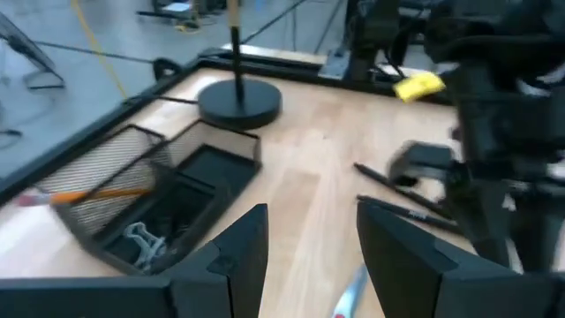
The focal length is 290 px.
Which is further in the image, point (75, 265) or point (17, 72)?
point (17, 72)

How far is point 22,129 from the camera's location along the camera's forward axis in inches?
78.82

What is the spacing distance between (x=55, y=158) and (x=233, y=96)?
11.02 inches

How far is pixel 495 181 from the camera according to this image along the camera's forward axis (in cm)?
21.7

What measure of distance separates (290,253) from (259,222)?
229 millimetres

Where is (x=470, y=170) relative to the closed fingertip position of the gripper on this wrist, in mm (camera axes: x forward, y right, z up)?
(111, 135, 12)

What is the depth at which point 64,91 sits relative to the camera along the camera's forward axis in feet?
8.041

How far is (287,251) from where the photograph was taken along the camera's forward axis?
0.303 m

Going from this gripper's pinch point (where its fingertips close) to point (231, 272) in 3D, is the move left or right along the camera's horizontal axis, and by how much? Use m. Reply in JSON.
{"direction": "left", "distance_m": 0.021}

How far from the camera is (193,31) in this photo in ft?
12.558

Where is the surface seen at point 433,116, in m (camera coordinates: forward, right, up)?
(0.529, 0.276, 0.085)

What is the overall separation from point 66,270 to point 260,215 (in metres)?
0.293

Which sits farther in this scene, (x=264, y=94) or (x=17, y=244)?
(x=264, y=94)

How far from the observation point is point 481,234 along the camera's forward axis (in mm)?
213

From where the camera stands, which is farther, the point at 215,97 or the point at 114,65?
the point at 114,65

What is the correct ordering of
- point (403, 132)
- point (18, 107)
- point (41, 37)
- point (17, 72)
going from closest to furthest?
point (403, 132)
point (18, 107)
point (17, 72)
point (41, 37)

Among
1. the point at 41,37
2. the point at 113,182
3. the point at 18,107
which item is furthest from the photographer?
the point at 41,37

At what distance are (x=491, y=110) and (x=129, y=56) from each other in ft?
11.717

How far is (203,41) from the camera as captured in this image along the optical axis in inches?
138.64

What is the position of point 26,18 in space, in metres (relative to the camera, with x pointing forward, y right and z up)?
(4.021, -3.668, 2.027)

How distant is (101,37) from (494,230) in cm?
442.8

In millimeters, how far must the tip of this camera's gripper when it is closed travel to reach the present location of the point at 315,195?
261

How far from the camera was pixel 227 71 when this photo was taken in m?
0.658

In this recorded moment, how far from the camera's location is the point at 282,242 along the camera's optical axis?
1.023ft

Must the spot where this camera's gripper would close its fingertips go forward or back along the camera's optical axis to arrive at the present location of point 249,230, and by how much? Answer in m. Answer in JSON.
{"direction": "back", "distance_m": 0.029}

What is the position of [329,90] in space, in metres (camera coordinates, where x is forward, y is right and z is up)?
(0.599, 0.094, 0.150)

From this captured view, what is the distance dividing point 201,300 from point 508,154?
253 mm
